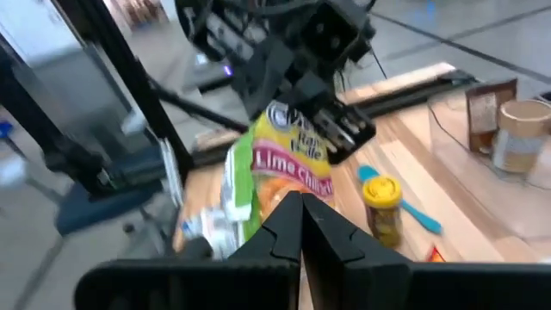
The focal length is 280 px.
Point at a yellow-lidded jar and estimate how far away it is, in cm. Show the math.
Position in the image: (381, 189)
Opposite edges: (367, 211), (399, 211)
Apparent span = 399 − 367 = 32 px
True span ≈ 4.1 cm
Distance from the camera = focal length × true span ÷ apparent span = 280 × 4.1 ÷ 32 = 35.9 cm
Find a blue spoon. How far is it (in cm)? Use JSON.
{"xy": [427, 223], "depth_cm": 42.6}
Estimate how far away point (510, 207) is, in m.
0.413
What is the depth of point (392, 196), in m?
0.352
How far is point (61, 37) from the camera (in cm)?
274.5
